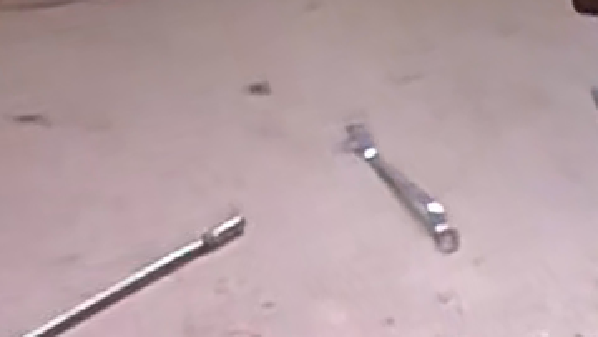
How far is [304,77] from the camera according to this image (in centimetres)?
145.3

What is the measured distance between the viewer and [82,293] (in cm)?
104.5

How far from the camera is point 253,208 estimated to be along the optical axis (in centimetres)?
119.7

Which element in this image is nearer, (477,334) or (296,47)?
(477,334)

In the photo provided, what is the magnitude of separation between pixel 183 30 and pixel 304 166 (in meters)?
0.298

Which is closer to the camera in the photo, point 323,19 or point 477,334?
point 477,334

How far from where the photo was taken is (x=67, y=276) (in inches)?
41.83

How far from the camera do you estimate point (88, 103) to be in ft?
4.465

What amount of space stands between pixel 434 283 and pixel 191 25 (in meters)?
0.542

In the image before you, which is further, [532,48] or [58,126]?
[532,48]

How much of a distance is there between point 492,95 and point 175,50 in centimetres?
38.2

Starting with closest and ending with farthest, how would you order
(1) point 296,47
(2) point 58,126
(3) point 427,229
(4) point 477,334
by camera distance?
(4) point 477,334 → (3) point 427,229 → (2) point 58,126 → (1) point 296,47

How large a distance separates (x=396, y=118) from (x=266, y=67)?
0.576 ft

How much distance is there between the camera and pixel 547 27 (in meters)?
1.585

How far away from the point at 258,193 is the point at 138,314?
0.222m

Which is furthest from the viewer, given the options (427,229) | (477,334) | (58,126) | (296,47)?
(296,47)

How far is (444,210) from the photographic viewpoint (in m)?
1.208

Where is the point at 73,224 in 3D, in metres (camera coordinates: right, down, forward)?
(-0.206, 0.052, 1.117)

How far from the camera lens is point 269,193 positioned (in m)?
1.233

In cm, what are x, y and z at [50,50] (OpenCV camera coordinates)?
(-28.3, -13.4, 138.4)

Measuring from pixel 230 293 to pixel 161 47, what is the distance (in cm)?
43.6

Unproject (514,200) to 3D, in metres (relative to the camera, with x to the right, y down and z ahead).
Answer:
(0.220, 0.032, 1.264)

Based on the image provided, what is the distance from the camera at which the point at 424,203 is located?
1208 mm
